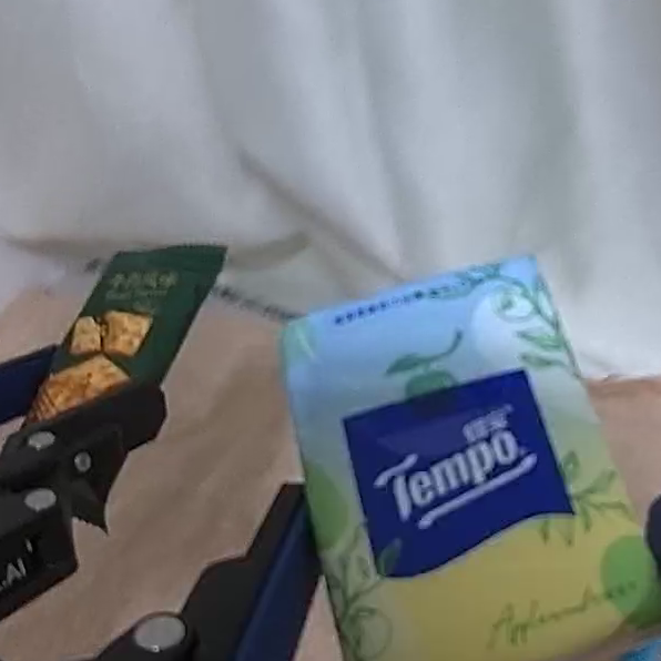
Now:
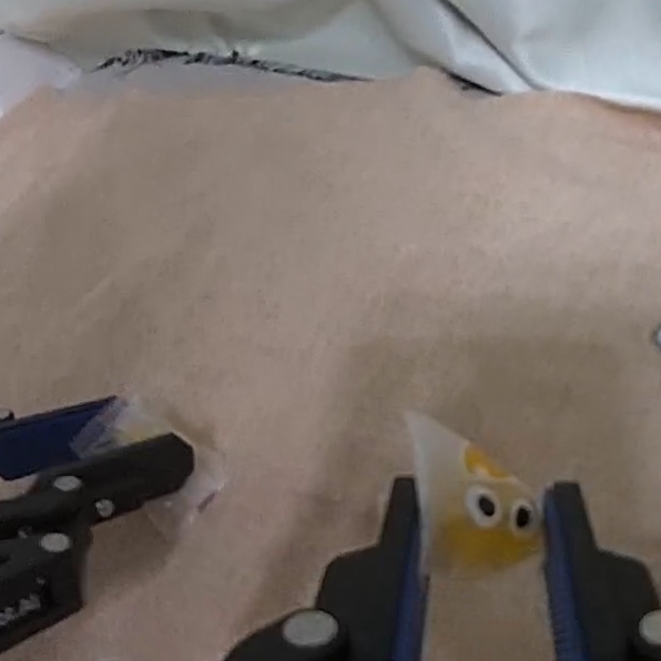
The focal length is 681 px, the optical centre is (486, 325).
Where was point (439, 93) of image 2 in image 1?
hidden
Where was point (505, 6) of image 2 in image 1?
hidden
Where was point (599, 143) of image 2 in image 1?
hidden
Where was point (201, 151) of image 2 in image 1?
[185, 387]
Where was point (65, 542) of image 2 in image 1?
moved
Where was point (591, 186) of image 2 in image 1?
hidden
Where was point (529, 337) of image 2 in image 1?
hidden
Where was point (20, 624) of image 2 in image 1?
on the gripper
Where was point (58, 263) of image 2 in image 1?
hidden
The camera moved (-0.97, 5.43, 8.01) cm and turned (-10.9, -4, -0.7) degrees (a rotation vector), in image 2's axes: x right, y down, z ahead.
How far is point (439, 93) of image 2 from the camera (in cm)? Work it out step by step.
Same point in image 1: hidden, so can't triangulate
Depth by eye ~ 33.9 cm
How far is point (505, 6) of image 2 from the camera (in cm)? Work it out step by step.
Same point in image 1: hidden, so can't triangulate
Depth by eye ~ 31.2 cm
